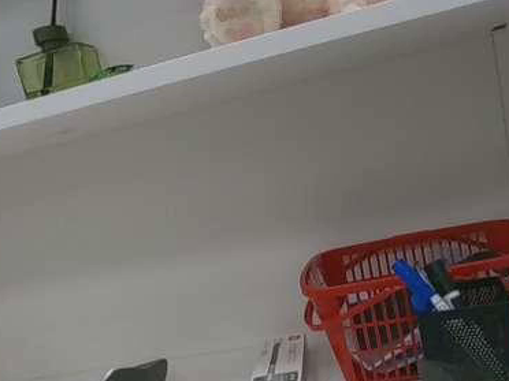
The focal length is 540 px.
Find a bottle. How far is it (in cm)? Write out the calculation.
Position in the image: (64, 64)
Edges: (17, 68), (93, 46)
Size in the image = sqrt((93 - 17)^2 + (68 - 46)^2) = 79 px
Real size: about 9.6 cm
Distance from the camera = focal length * real size / size in the image = 540 * 9.6 / 79 = 65.6 cm
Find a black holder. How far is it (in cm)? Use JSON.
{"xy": [470, 342], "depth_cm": 40.8}
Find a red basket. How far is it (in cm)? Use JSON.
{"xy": [360, 301], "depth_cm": 50.6}
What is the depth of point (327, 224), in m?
0.67
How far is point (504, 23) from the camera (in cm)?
53.2
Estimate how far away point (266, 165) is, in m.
0.67
